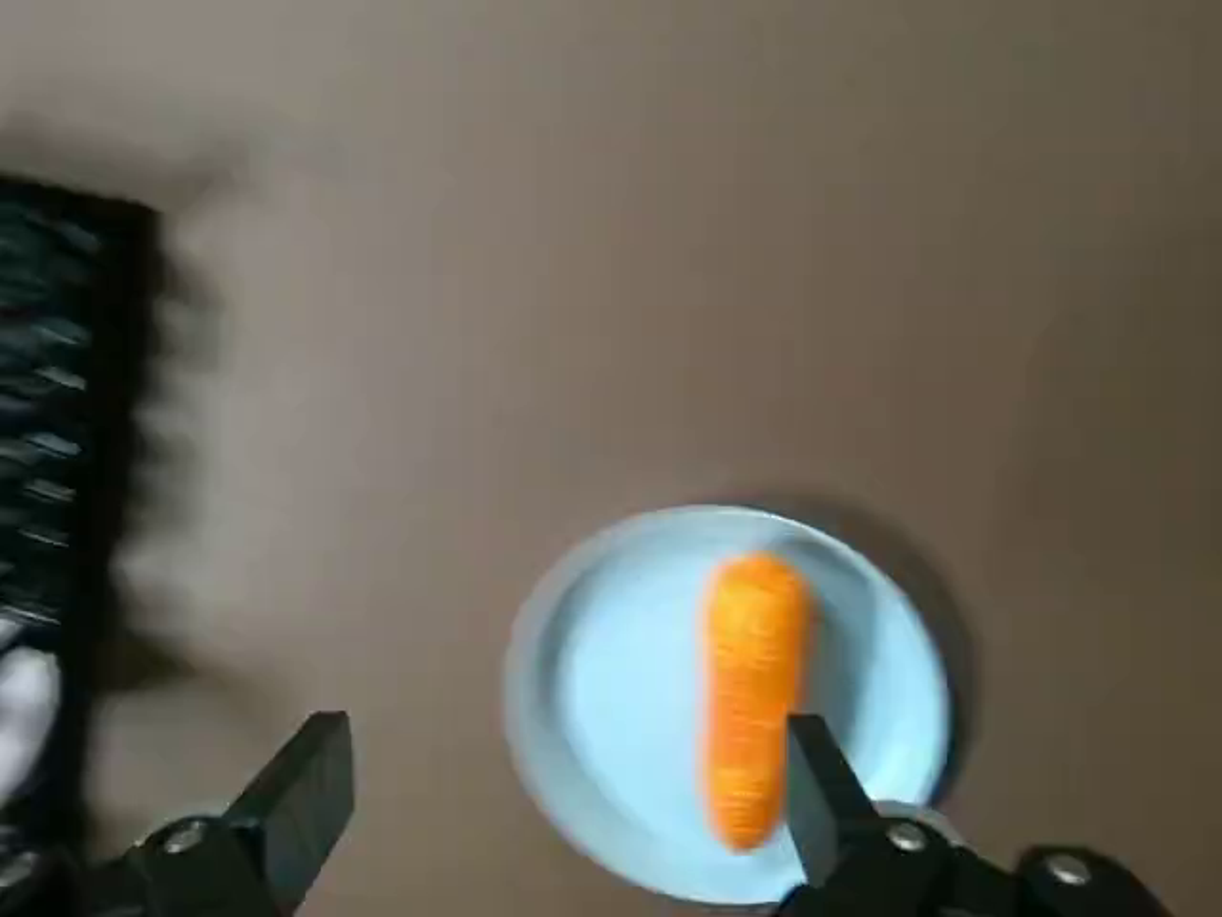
Determine the physical width of the corn. [cm] -> 3.8
I want to know how far the plate is from the camera. [cm] -> 34.3
camera to the corn distance pls
[cm] -> 29.2
